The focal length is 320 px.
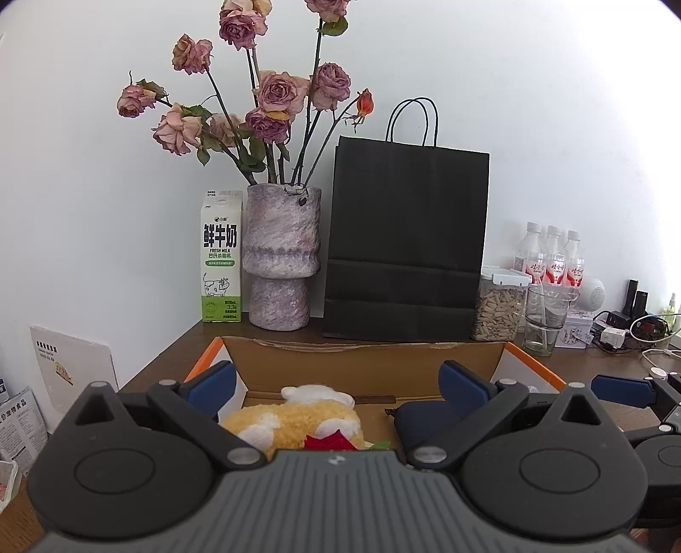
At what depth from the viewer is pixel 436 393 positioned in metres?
0.345

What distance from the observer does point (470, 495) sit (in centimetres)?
4.5

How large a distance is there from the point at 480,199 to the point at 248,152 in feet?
1.271

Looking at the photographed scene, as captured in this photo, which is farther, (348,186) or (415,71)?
(415,71)

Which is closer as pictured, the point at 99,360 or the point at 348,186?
the point at 348,186

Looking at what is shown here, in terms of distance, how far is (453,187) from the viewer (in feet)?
1.539

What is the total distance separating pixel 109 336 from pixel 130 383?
50.1cm

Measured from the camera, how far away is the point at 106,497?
1.42 inches

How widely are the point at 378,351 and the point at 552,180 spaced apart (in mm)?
573

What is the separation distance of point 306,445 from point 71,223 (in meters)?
0.852

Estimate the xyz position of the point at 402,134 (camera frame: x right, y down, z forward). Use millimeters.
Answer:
(121, -283, 543)

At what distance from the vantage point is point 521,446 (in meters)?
0.056

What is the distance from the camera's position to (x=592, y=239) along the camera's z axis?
578mm

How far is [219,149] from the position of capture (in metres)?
0.432

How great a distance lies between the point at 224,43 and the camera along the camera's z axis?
513 mm

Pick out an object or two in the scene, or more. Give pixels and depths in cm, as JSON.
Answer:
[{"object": "red flower", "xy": [330, 442], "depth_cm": 17.2}]

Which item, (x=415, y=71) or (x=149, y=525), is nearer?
(x=149, y=525)

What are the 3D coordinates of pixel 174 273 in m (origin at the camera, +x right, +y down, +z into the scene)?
(-0.355, -0.024, 0.626)
